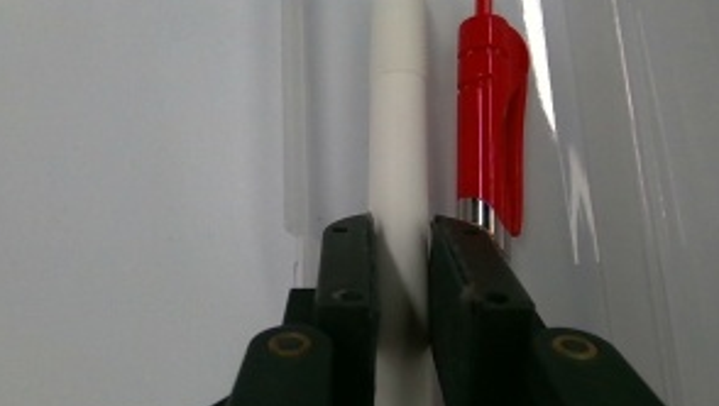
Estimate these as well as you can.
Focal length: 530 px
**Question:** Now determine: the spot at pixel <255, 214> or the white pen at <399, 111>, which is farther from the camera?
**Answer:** the spot at pixel <255, 214>

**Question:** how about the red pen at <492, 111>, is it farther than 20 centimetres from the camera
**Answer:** nope

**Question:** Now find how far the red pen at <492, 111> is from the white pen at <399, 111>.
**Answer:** about 3.3 centimetres

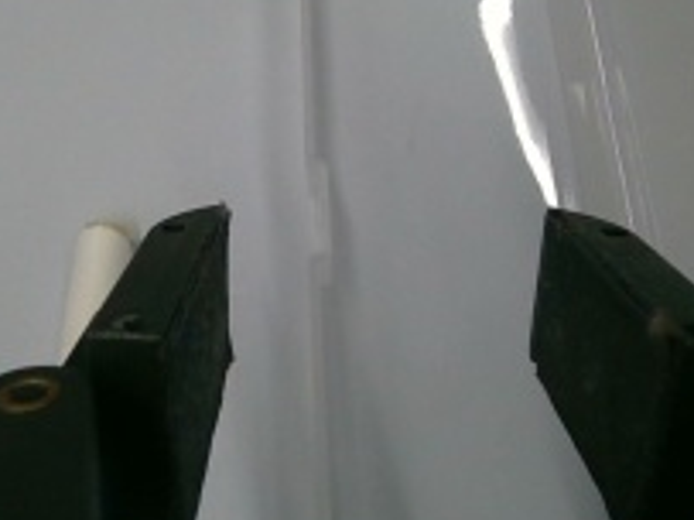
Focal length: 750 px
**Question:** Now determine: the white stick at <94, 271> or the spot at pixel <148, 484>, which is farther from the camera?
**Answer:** the white stick at <94, 271>

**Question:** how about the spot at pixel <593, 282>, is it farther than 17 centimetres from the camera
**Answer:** nope

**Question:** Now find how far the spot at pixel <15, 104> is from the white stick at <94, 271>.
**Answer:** about 5.6 centimetres

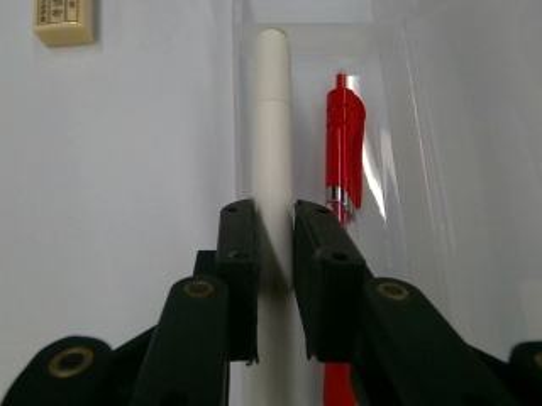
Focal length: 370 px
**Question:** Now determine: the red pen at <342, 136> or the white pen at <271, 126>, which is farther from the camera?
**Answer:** the red pen

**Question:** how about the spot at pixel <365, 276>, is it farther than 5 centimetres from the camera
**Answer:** yep

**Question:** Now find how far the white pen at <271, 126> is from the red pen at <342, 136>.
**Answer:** about 6.5 centimetres

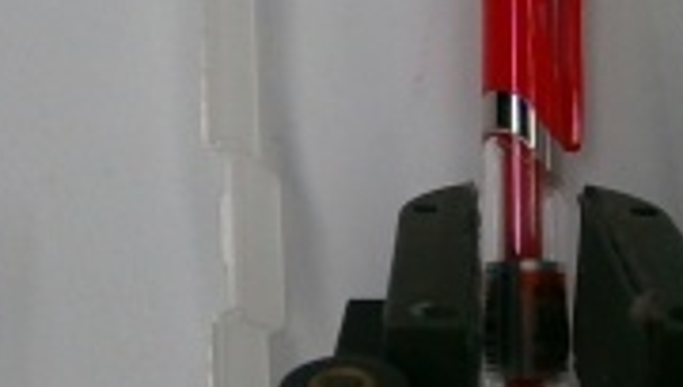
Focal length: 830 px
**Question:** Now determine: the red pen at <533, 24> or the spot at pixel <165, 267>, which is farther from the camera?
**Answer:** the spot at pixel <165, 267>

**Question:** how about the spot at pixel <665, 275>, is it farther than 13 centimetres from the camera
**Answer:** nope

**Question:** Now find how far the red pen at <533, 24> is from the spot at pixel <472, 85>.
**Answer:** about 3.2 centimetres

